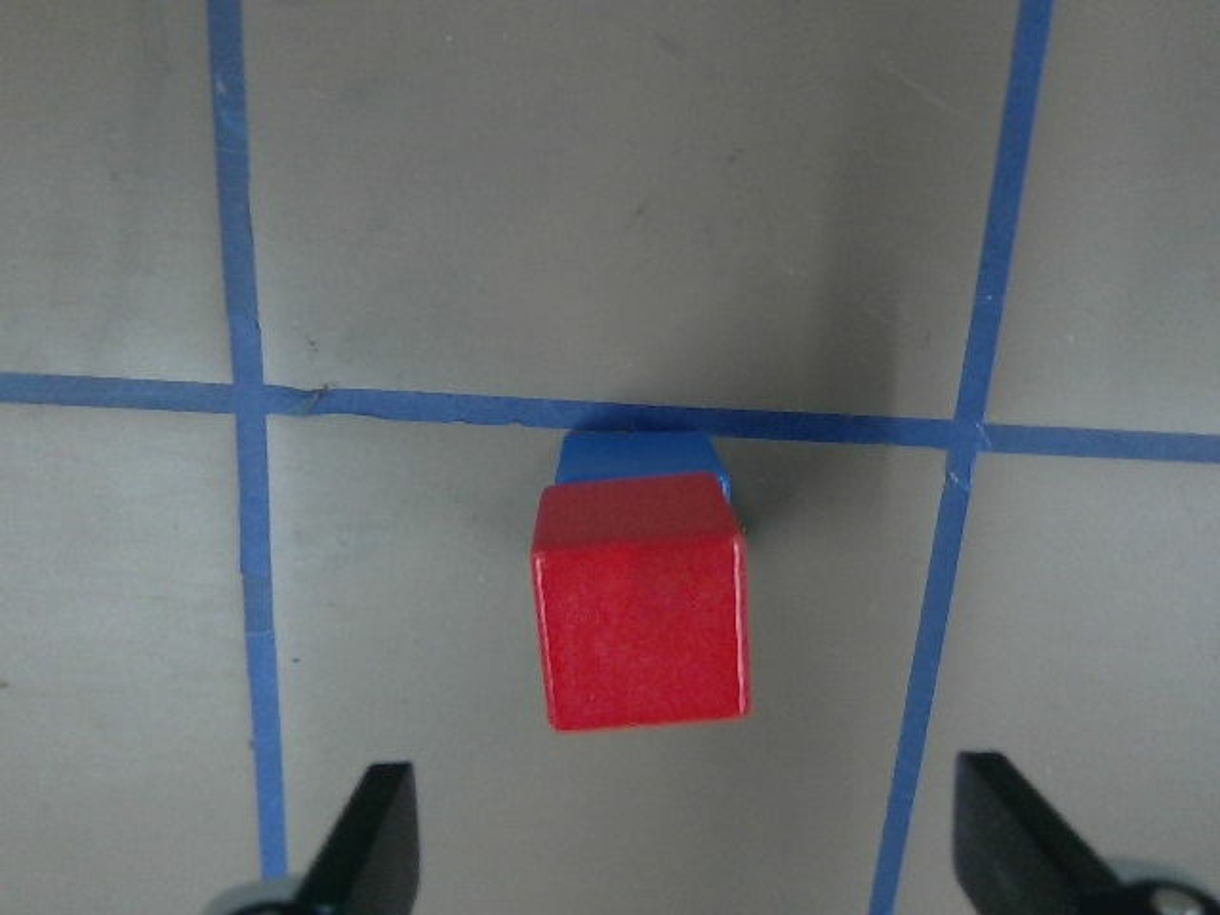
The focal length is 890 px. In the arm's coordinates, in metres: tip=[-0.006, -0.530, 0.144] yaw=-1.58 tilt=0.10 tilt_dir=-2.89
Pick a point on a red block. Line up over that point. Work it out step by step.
Red block: at (637, 557)
Where the gripper would land: (663, 684)
Gap right in the picture ≈ -0.005 m
Gap up in the picture ≈ 0.030 m
Picture right, in the arm's axes = (cos(yaw), sin(yaw)) = (cos(-1.58), sin(-1.58)) = (-0.009, -1.000)
Picture up, in the arm's axes = (-sin(yaw), cos(yaw)) = (1.000, -0.009)
Move = gap right * picture right + gap up * picture up = -0.005 * (-0.009, -1.000) + 0.030 * (1.000, -0.009) = (0.030, 0.005) m
Goal = tip + move = (-0.006, -0.530) + (0.030, 0.005) = (0.024, -0.525) m
Distance to move = sqrt(0.030^2 + 0.005^2) = 0.030 m
Lined up already (within 0.02 m)? 0.030 >= 0.02, so no
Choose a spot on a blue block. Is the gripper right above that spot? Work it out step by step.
Blue block: at (595, 456)
Where the gripper would land: (663, 684)
Gap right in the picture ≈ -0.014 m
Gap up in the picture ≈ 0.037 m
Picture right, in the arm's axes = (cos(yaw), sin(yaw)) = (cos(-1.58), sin(-1.58)) = (-0.009, -1.000)
Picture up, in the arm's axes = (-sin(yaw), cos(yaw)) = (1.000, -0.009)
Move = gap right * picture right + gap up * picture up = -0.014 * (-0.009, -1.000) + 0.037 * (1.000, -0.009) = (0.037, 0.014) m
Goal = tip + move = (-0.006, -0.530) + (0.037, 0.014) = (0.031, -0.516) m
Distance to move = sqrt(0.037^2 + 0.014^2) = 0.040 m
Lined up (within 0.02 m)? 0.040 >= 0.02, so no
